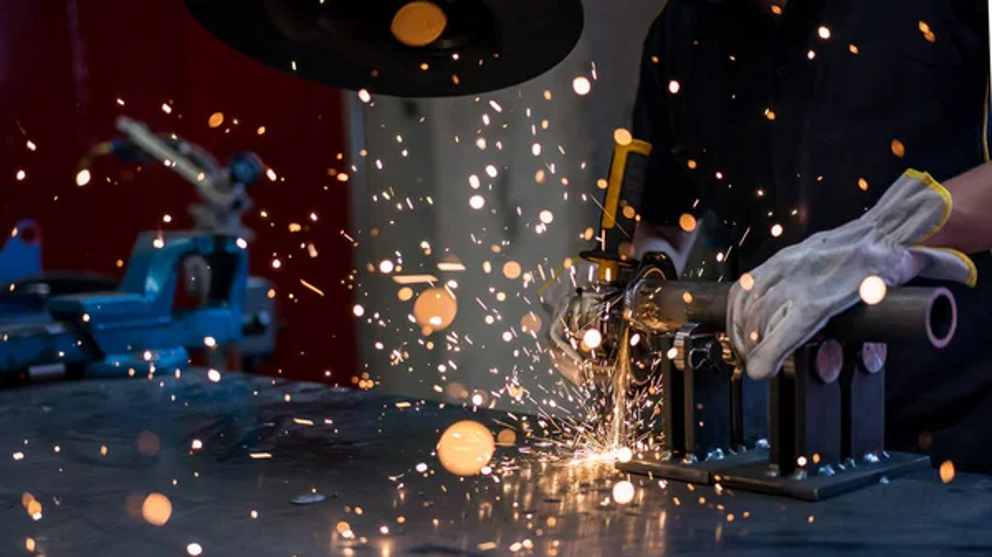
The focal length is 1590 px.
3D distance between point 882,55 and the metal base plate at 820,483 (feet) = 2
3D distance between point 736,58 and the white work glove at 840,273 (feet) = 2
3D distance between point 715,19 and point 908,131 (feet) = 1
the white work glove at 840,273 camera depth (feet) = 5
